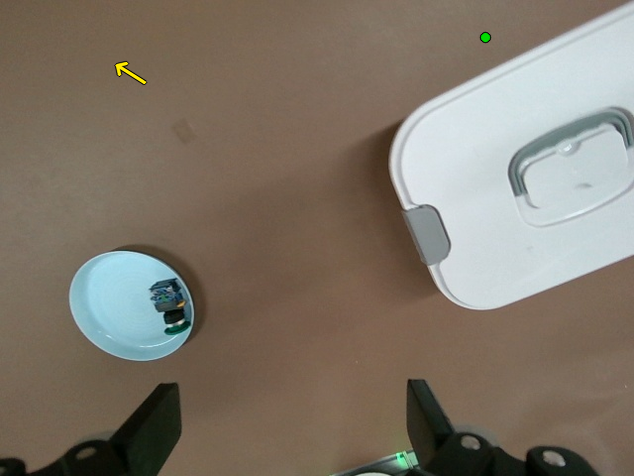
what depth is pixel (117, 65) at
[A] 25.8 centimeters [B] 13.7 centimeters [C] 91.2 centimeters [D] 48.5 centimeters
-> [D]
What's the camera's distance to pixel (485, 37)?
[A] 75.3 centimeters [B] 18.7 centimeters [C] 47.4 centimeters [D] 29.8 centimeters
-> [C]
